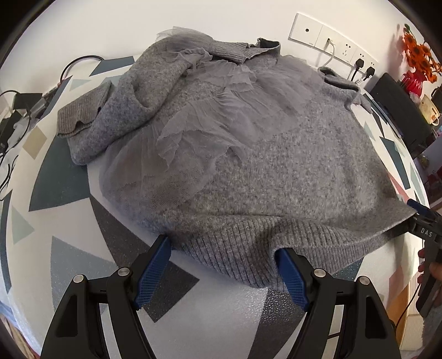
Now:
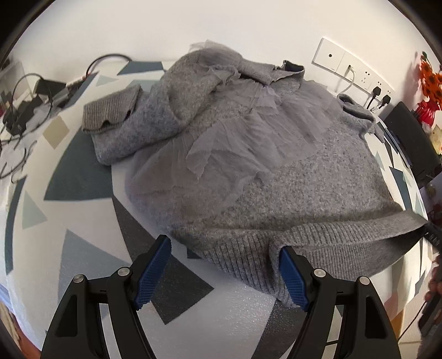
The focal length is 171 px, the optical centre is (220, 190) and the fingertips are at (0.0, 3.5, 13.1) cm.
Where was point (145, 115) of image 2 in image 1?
[111, 108]
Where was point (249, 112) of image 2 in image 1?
[222, 91]
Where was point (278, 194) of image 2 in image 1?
[258, 171]
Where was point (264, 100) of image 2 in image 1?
[237, 77]
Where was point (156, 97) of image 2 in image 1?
[120, 89]
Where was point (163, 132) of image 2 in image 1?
[131, 122]
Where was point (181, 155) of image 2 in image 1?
[151, 143]
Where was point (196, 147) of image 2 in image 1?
[165, 132]
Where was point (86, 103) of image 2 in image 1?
[60, 109]
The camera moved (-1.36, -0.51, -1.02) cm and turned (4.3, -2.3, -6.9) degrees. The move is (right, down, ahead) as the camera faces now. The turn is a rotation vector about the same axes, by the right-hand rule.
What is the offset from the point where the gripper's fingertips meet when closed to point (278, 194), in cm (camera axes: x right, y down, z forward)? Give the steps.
Match in image 1: (258, 171)
Lens distortion: too large to triangulate
Depth by eye ≈ 15.3 cm
Right of the camera ≈ 5.4 cm
Down from the camera ≈ 0.4 cm
From the fingertips = (right, down, depth) − fingertips = (5.4, 0.4, 15.3) − (0.0, 3.5, 13.1) = (5.4, -3.1, 2.2) cm
Between the fingers? no
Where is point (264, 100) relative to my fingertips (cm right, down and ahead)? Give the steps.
Match in image 1: (237, 77)
Lens distortion: too large to triangulate
Depth by eye ≈ 22.2 cm
Right of the camera ≈ 6.4 cm
Down from the camera ≈ -13.3 cm
From the fingertips = (right, down, depth) − fingertips = (6.4, -13.3, 22.2) − (0.0, 3.5, 13.1) = (6.4, -16.8, 9.1) cm
Between the fingers? no
